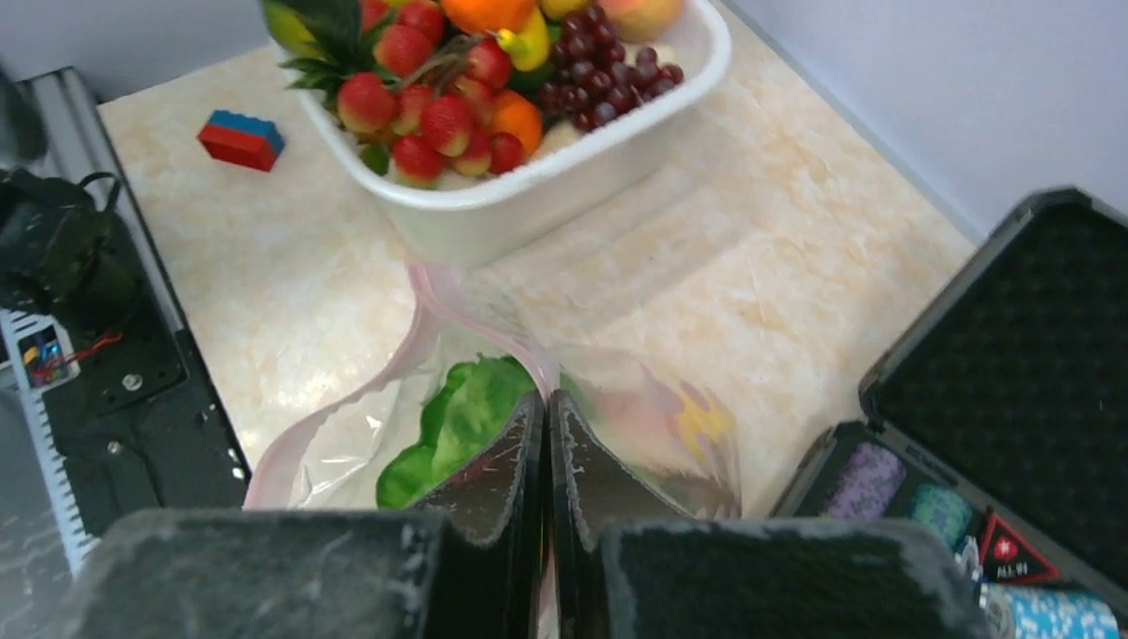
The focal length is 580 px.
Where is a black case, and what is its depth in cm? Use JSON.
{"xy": [992, 393], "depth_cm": 43.6}
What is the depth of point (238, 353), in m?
0.50
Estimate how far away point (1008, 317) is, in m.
0.43
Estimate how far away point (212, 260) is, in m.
0.54
